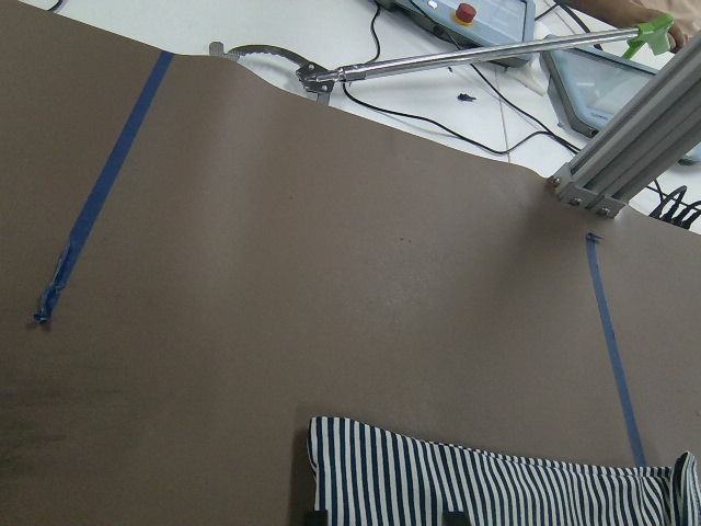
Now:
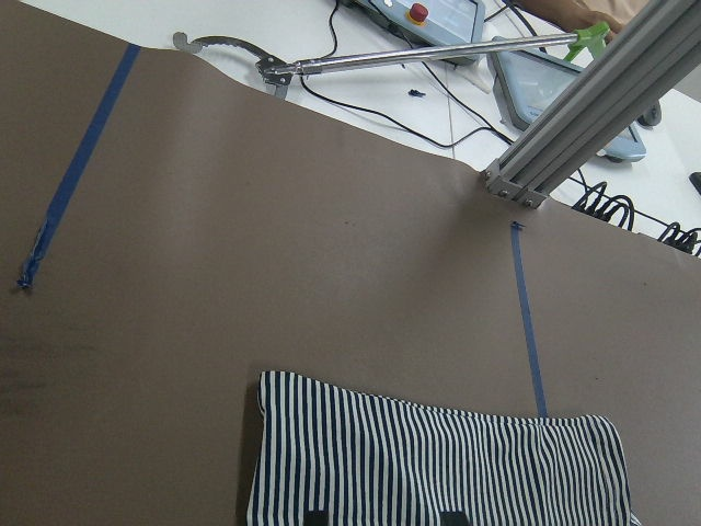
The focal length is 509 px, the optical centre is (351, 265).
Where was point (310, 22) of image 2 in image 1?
[351, 27]
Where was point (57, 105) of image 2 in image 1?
[84, 118]
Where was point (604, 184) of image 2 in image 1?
[682, 190]
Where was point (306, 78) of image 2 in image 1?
[348, 85]
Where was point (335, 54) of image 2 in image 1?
[379, 59]
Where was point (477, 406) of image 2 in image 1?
[563, 453]
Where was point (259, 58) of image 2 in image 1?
[299, 66]
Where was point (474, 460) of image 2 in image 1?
[566, 521]
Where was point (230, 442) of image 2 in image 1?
[277, 504]
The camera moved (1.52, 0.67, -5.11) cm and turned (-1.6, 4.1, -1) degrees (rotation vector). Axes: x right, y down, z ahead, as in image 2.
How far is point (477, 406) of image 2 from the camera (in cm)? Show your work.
In image 1: (563, 453)
Lens distortion: small
Without the rotation = (563, 453) rotated by (1.6, -4.1, 1) degrees = (517, 436)
Shift in x = 517 − 477 = 40 px
Pixels from centre = 517 − 351 = 166 px
Depth = (focal length × move right − pixels from centre × move ahead) ÷ shift = (509 × 1.52 − 166 × (-5.11)) ÷ 40 = (773.68 − (-848.26)) ÷ 40 = 1621.94 ÷ 40 = 40.5 cm
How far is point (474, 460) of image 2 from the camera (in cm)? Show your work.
In image 1: (566, 521)
Lens distortion: small
Without the rotation = (566, 521) rotated by (1.6, -4.1, 1) degrees = (518, 500)
Shift in x = 518 − 474 = 44 px
Pixels from centre = 518 − 351 = 167 px
Depth = (focal length × move right − pixels from centre × move ahead) ÷ shift = (509 × 1.52 − 167 × (-5.11)) ÷ 44 = (773.68 − (-853.37)) ÷ 44 = 1627.05 ÷ 44 = 37.0 cm
